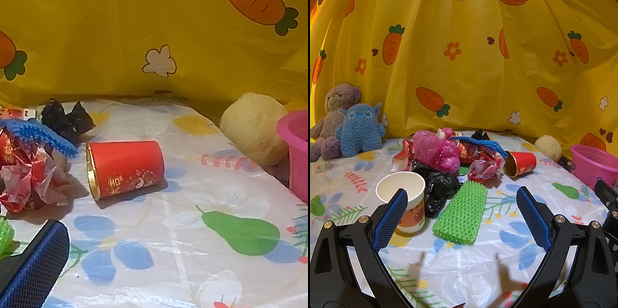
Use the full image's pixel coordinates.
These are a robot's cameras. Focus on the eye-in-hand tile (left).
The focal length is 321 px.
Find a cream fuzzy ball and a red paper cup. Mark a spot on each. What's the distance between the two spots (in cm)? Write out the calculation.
Cream fuzzy ball: at (253, 127), depth ≈ 56.3 cm
Red paper cup: at (124, 169), depth ≈ 34.3 cm
Gap across the image ≈ 18.7 cm
Depth gap = 56.3 - 34.3 = 22.0 cm
Total distance = √(gap across the image² + depth gap²) = √(18.7² + 22.0²) = 28.9 cm
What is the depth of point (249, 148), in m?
0.571
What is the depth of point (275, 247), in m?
0.285
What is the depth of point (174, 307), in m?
0.219
